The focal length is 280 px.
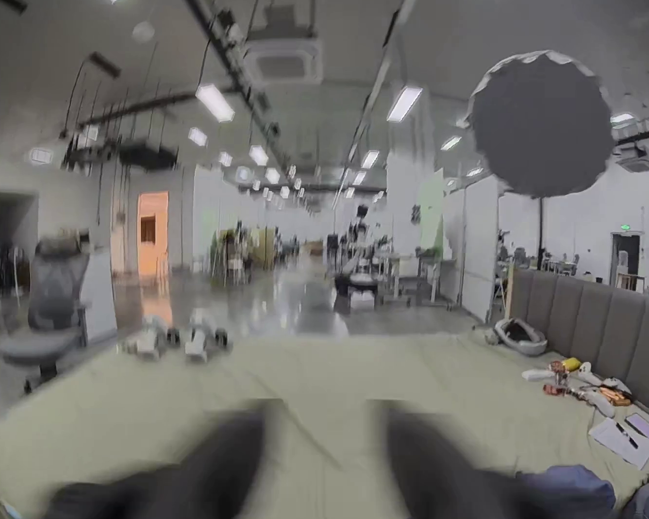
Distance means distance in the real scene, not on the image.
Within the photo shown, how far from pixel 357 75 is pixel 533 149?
614.0cm

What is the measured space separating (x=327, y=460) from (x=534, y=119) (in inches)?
63.90

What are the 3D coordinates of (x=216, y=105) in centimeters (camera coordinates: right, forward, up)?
(-191.0, 422.6, 279.0)

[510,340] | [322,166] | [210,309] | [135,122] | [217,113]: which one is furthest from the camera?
[322,166]

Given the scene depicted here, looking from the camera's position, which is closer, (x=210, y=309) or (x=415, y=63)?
(x=210, y=309)

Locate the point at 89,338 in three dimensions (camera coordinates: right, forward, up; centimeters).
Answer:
(-218.9, 187.4, -66.8)

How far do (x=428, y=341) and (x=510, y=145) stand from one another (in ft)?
3.648

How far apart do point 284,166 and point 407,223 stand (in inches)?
175.07

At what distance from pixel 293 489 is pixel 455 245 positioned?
4204 millimetres

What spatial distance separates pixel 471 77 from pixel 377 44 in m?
2.425

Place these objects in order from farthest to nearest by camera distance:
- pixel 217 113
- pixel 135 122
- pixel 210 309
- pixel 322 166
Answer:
pixel 322 166, pixel 135 122, pixel 217 113, pixel 210 309

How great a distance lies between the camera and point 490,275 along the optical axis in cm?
279.3

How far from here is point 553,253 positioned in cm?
793.8

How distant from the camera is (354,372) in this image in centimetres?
88.8

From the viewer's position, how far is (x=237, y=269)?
6.013 meters

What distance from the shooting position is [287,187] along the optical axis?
28.241 feet

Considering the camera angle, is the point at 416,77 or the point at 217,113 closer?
the point at 217,113

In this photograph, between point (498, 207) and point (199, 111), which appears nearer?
point (498, 207)

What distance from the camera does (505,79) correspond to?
95.7 cm

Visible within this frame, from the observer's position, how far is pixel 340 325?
3103mm

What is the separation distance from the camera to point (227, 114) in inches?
184.97

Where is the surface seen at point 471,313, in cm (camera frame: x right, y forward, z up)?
(197.1, 330.2, -69.6)

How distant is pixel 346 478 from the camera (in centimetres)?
41.1
